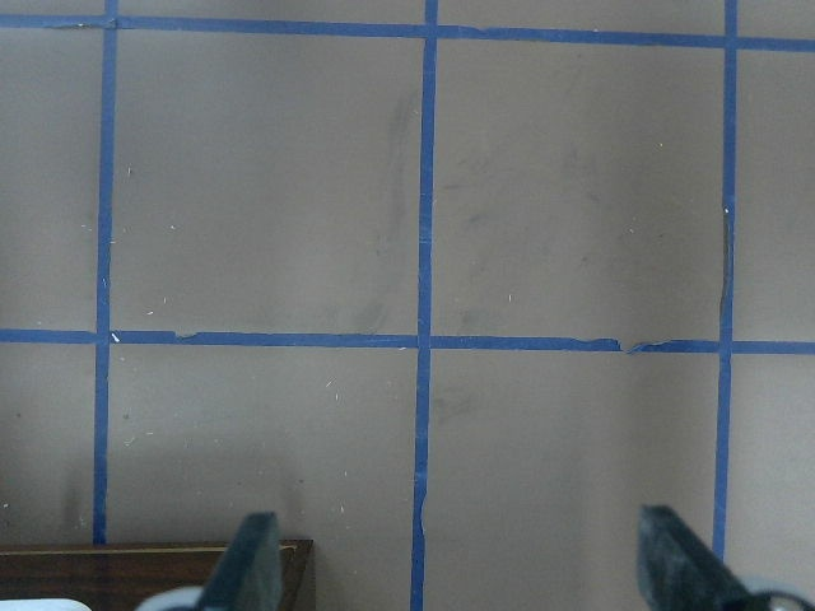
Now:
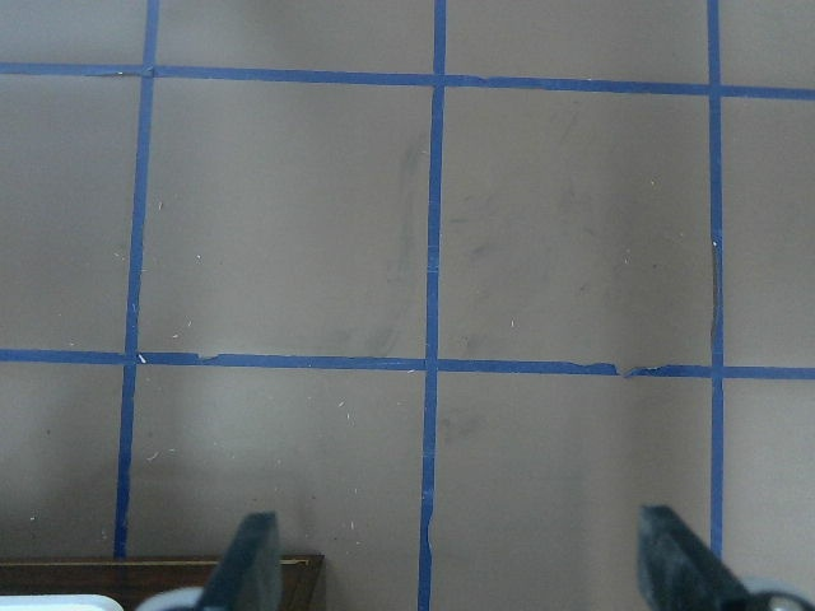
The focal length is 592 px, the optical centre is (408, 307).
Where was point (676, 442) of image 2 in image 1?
[681, 420]
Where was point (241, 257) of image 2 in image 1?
[218, 228]
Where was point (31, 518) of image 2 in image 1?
[4, 505]
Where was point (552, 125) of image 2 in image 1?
[554, 81]
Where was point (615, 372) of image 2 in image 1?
[618, 348]
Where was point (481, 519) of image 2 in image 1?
[477, 502]
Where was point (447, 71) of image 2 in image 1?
[440, 22]
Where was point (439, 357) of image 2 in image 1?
[433, 333]
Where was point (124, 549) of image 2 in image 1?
[103, 535]
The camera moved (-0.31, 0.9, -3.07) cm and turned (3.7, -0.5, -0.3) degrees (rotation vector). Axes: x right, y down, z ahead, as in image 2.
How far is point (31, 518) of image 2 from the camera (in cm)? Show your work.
In image 1: (4, 505)
Lens distortion: small
Without the rotation = (4, 505) rotated by (-3.7, 0.5, 0.3) degrees = (1, 545)
Disparity in x = 1 - 31 = -30 px
Pixels from centre = 1 - 408 = -407 px
Depth = (focal length * move right - pixels from centre * move ahead) / disparity = (592 * (-0.31) - (-407) * (-3.07)) / (-30) = (-183.52 - 1249.49) / (-30) = -1433.01 / (-30) = 47.8 cm
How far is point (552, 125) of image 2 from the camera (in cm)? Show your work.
In image 1: (554, 81)
Lens distortion: small
Without the rotation = (554, 81) rotated by (-3.7, 0.5, 0.3) degrees = (557, 124)
Disparity in x = 557 - 552 = 5 px, too small to triangulate
Estimated depth: about 49.6 cm
